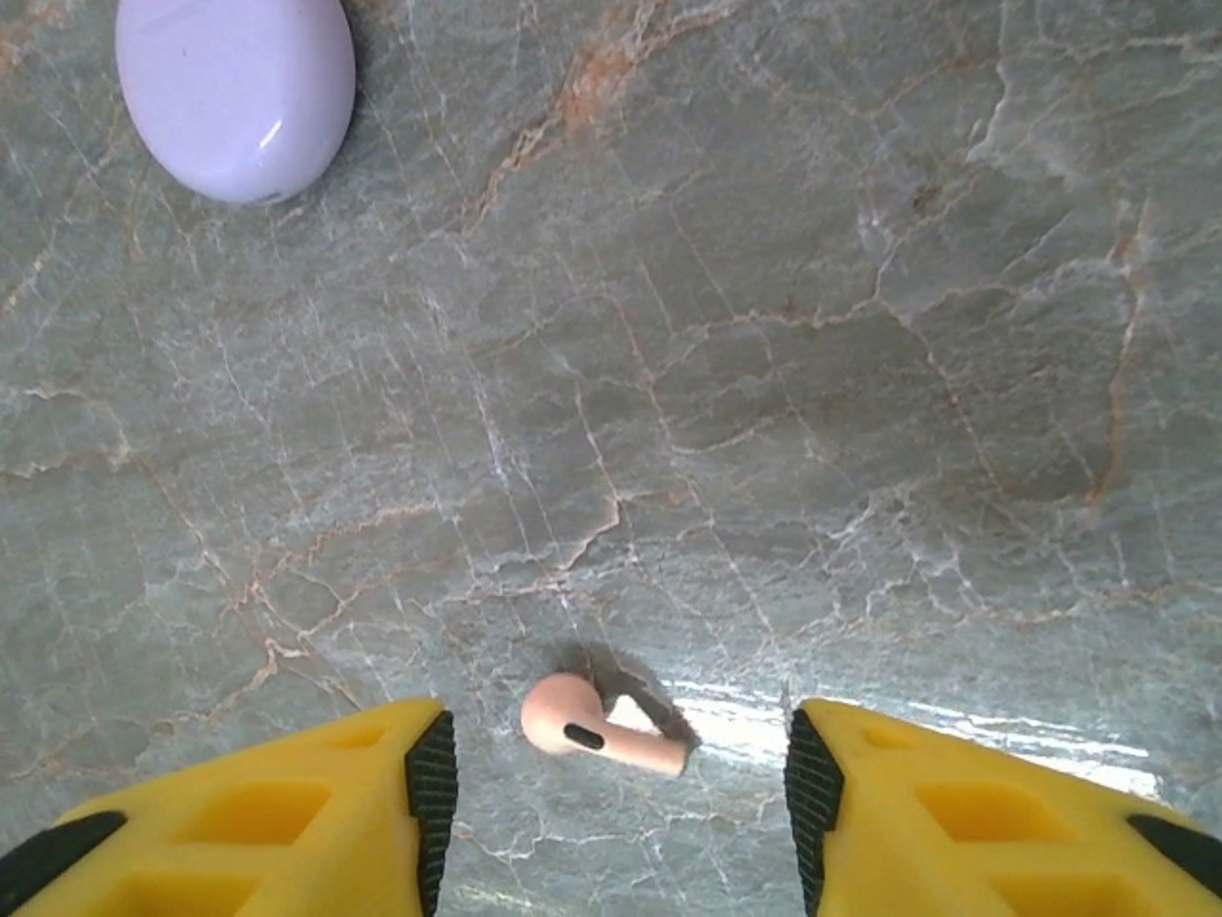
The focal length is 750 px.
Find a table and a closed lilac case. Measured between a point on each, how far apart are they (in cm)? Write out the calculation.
Table: pixel (802, 383), depth ≈ 12.1 cm
Closed lilac case: pixel (237, 92), depth ≈ 13.1 cm
Gap in the image plane ≈ 11.0 cm
Depth gap = 13.1 − 12.1 = 1.0 cm
Distance = √(gap in the image plane² + depth gap²) = √(11.0² + 1.0²) = 11.0 cm
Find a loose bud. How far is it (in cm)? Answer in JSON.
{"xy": [598, 726], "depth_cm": 14.1}
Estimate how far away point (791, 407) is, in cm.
12.3
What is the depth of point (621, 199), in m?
0.127
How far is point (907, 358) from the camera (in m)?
0.114
